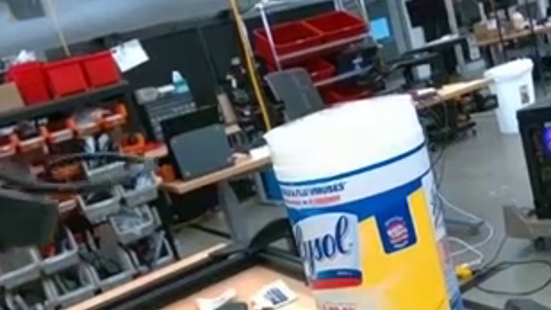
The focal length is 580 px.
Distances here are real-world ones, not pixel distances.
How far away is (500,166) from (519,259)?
1.404 m

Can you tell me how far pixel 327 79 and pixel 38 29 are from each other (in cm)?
260.8

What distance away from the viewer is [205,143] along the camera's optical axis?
235.3 centimetres

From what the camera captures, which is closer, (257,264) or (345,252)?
(345,252)

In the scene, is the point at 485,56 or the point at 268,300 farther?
the point at 485,56

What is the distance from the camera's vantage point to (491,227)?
2.824 m

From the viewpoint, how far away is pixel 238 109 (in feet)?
12.956

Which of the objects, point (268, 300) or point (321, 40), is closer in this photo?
point (268, 300)

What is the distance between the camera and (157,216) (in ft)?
8.106

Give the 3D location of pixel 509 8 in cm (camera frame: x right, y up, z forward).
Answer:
(190.7, 119.4, 474.2)

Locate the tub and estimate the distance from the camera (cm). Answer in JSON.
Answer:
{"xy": [373, 259], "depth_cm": 36.9}

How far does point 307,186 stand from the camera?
0.369 m

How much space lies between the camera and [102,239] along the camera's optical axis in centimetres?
248.9

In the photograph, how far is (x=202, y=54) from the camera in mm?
4796

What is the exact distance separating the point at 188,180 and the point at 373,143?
1997mm

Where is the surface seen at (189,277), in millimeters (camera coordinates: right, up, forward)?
(-119, -171, 804)

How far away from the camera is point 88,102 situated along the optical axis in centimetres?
244.7

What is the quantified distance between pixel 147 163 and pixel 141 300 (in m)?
1.584
